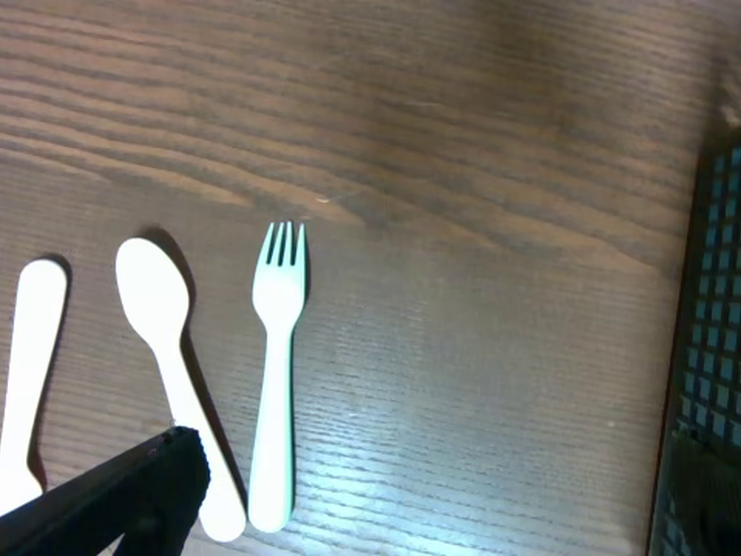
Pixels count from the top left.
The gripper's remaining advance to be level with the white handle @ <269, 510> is 11 centimeters.
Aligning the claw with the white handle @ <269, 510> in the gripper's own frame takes 8 centimeters left and 15 centimeters down.
